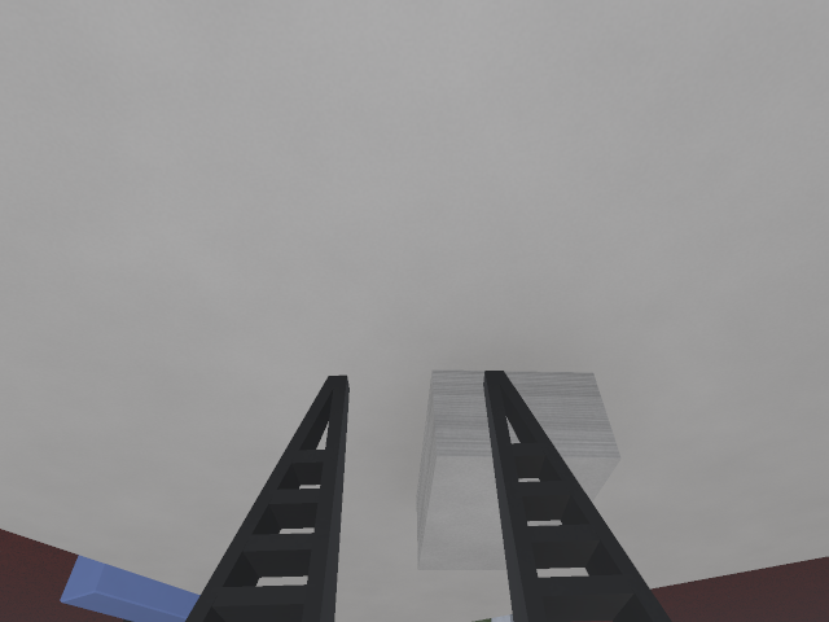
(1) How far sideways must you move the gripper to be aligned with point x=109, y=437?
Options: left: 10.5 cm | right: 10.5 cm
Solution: left: 10.5 cm
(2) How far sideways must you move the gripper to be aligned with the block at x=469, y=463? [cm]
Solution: right: 1.4 cm
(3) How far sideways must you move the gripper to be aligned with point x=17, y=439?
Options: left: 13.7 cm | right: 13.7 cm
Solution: left: 13.7 cm
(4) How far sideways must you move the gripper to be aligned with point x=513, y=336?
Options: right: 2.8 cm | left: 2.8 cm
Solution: right: 2.8 cm
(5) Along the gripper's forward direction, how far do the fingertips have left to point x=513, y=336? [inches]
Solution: 0.7 in
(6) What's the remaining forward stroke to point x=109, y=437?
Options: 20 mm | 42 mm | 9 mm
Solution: 20 mm
